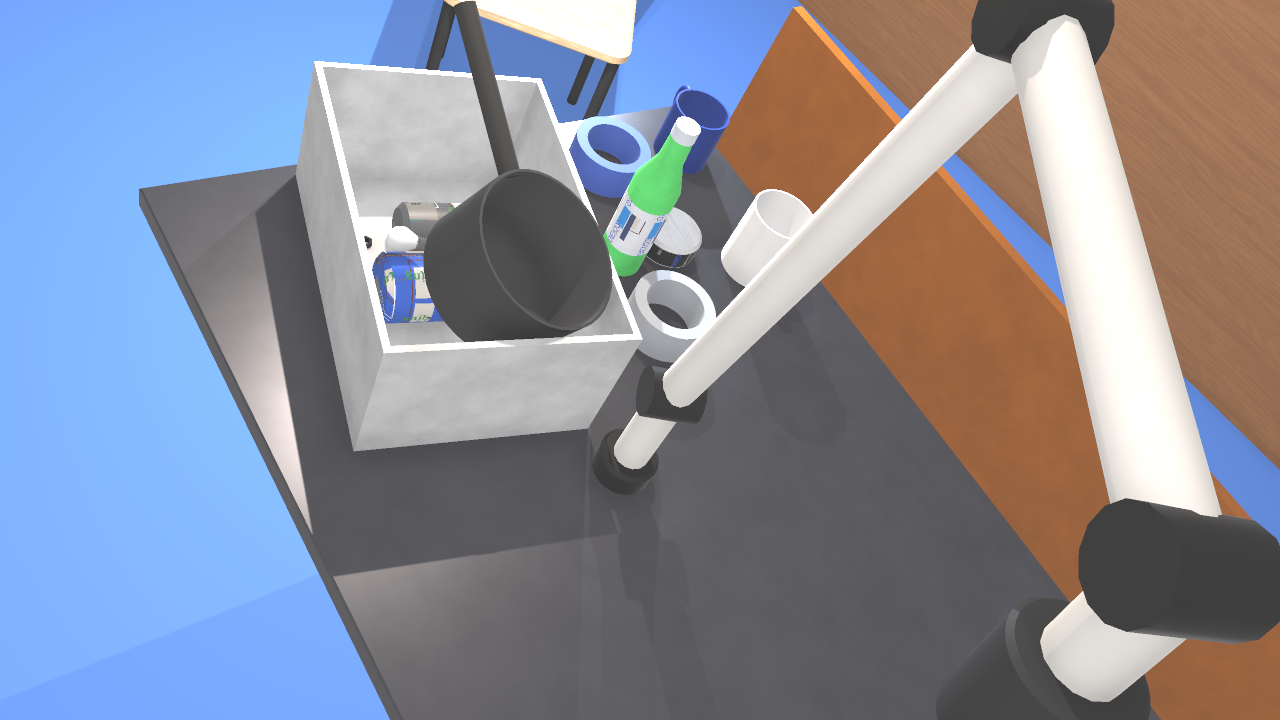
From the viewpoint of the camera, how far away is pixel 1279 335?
117.17 inches

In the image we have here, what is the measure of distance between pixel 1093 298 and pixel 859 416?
0.87 m

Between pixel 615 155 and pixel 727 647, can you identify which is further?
pixel 615 155

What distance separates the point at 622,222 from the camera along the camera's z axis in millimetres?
1263

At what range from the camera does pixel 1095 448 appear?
1.36 m

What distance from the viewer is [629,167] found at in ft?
4.52

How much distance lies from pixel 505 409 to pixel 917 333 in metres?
0.73

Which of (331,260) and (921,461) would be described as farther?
(921,461)

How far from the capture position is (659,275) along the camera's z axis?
1.28 meters

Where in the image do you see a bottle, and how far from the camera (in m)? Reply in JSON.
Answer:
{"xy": [649, 200], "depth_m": 1.221}

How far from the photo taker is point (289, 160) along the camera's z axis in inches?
94.26

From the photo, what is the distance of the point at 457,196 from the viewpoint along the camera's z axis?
4.248 ft

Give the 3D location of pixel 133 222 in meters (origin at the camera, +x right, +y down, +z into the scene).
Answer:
(-1.045, -0.284, 2.141)

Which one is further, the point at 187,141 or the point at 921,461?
the point at 187,141

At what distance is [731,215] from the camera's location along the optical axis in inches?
58.06

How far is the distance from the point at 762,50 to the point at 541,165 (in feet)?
7.88

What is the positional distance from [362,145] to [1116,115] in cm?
259.1

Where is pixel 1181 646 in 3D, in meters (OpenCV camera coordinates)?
(0.697, 0.369, 1.337)
